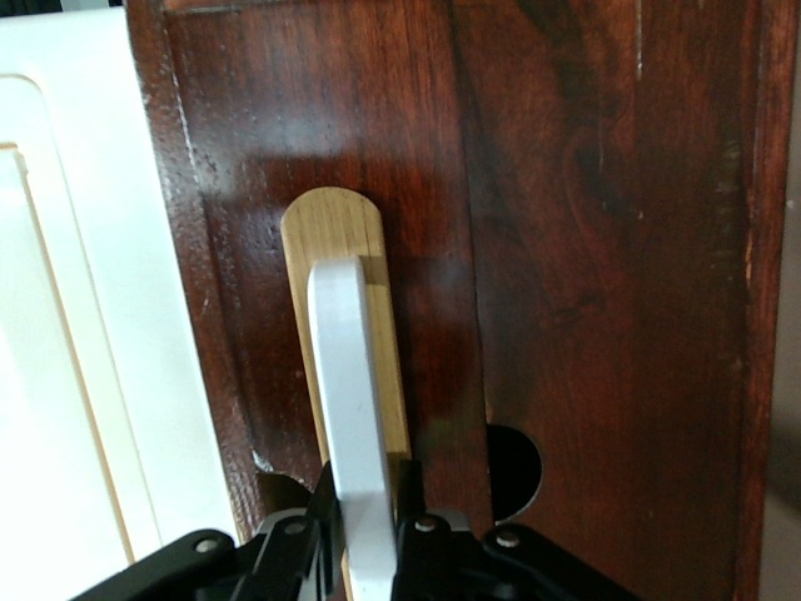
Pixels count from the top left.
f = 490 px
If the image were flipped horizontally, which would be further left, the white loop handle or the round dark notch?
the round dark notch
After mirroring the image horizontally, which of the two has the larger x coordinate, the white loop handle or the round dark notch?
the white loop handle
